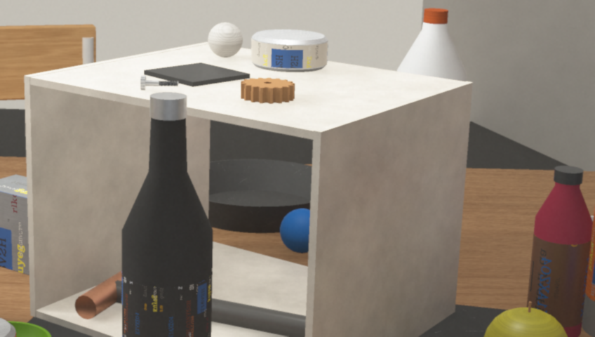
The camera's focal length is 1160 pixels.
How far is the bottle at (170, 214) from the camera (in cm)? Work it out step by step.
True span ≈ 6.3 cm
Opposite edges: (129, 214), (205, 214)
Apparent span = 205 - 129 = 76 px
Distance from the camera = focal length · true span / apparent span = 1160 · 6.3 / 76 = 96.2 cm
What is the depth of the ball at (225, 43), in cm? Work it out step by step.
True span ≈ 3.9 cm
Opposite edges: (225, 22), (225, 57)
Apparent span = 57 - 22 = 35 px
Distance from the camera = focal length · true span / apparent span = 1160 · 3.9 / 35 = 129.3 cm
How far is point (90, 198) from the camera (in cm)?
129.4
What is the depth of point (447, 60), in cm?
143.3
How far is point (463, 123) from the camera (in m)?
1.242
